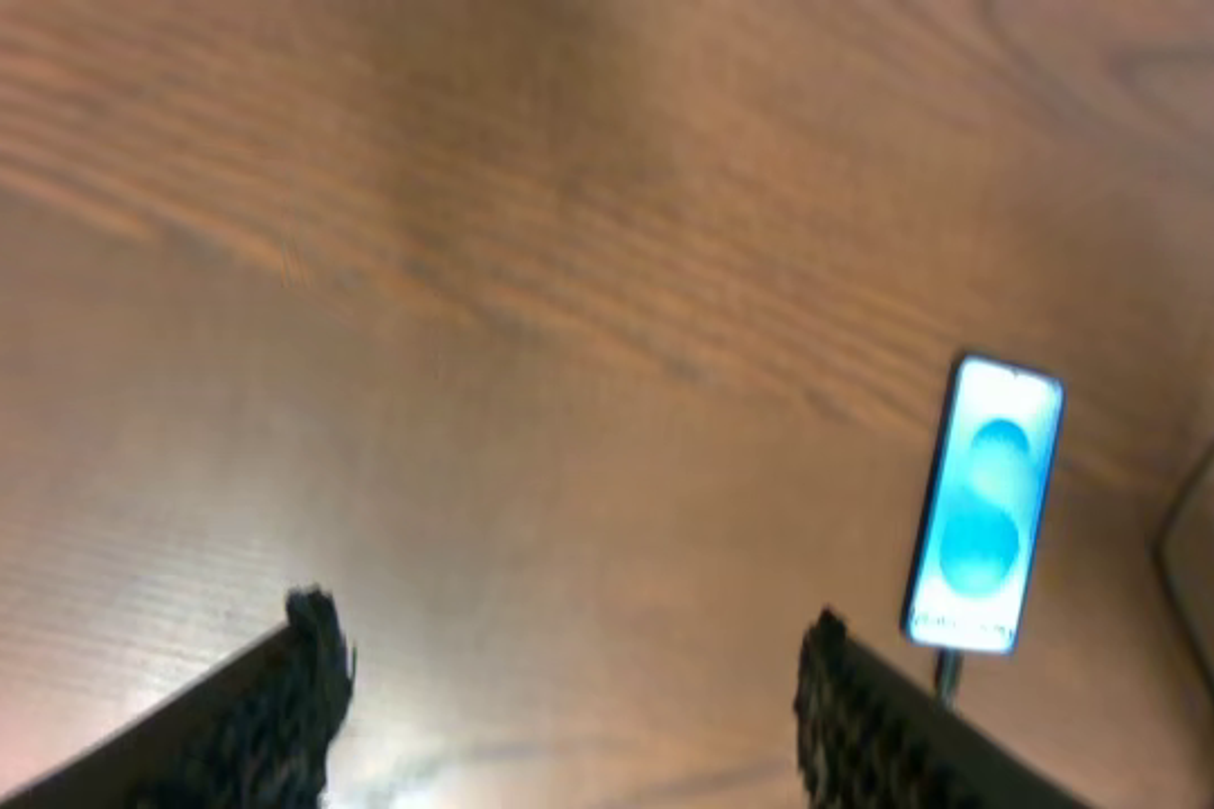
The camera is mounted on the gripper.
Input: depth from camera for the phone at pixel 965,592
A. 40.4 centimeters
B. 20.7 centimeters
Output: A
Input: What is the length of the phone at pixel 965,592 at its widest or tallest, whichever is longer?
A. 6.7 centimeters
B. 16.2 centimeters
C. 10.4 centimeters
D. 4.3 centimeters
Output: B
